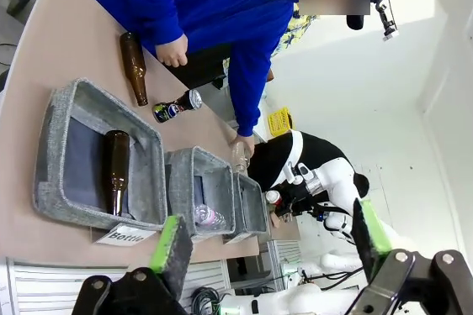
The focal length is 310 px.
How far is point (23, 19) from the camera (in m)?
1.178
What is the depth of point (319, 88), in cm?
293.6
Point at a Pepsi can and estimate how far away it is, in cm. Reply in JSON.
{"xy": [177, 107], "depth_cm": 79.5}
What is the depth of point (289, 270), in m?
2.051
